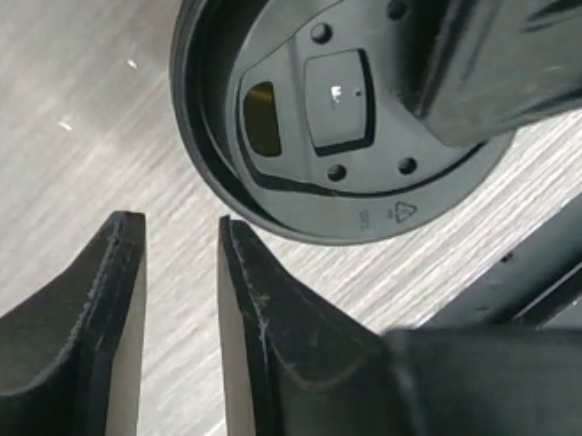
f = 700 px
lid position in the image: (318, 96)
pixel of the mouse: not visible
